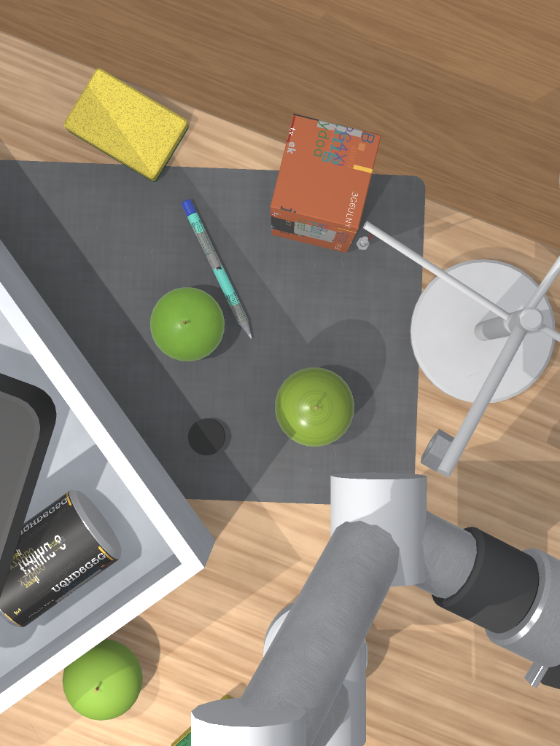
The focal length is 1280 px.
need distance the sponge near [126, 124] to pixel [512, 226]
Options: 96.2 centimeters | 157.7 centimeters
96.2 centimeters
Tell me how far into the scene the cap near [206, 436] sits, measured from the camera.
Options: 222.9 centimeters | 114.3 centimeters
114.3 centimeters
Give the depth of the pen near [216, 265] relative to the camera.
Options: 57.3 centimeters | 460.9 centimeters | 230.0 centimeters | 114.8 centimeters
114.8 centimeters
What's the depth to pixel [11, 667]?
Options: 473.5 centimeters | 115.2 centimeters | 233.5 centimeters | 960.1 centimeters
115.2 centimeters
Depth reading at the sponge near [126, 124]?
Options: 164.2 centimeters | 237.8 centimeters | 113.3 centimeters
113.3 centimeters
pixel [512, 226] vs pixel [116, 564], which is further away
Options: pixel [512, 226] | pixel [116, 564]
pixel [512, 226]
